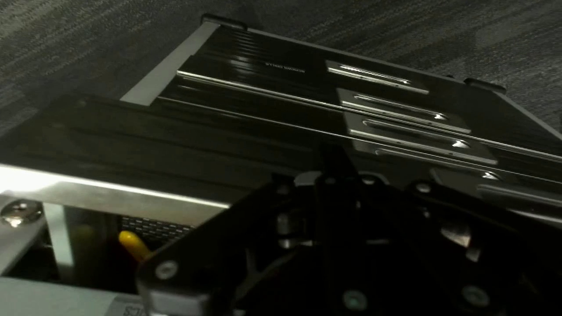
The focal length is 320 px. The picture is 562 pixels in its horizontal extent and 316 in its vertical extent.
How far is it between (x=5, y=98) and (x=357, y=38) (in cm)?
109.4

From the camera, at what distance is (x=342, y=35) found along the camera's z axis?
2.814ft

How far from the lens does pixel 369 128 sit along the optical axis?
375 mm

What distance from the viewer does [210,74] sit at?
0.408m

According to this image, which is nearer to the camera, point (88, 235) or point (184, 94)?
point (88, 235)

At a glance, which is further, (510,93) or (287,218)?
(510,93)

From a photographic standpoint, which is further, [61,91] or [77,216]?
[61,91]

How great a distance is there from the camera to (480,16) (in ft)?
2.687

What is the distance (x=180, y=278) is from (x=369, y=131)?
0.317 metres

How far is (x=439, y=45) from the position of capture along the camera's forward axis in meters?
0.860

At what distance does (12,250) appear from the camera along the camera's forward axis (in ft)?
0.592

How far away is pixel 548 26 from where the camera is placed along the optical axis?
2.637 feet

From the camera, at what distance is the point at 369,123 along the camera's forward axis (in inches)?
15.23

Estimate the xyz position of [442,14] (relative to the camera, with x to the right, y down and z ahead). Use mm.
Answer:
(405, -358, 820)

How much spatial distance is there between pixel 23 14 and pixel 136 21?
30.7 cm

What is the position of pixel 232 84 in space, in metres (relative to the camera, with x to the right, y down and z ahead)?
(-0.063, -0.087, 0.398)

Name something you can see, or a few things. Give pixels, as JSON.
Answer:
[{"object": "yellow tool handle", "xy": [133, 246]}]

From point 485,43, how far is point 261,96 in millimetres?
763
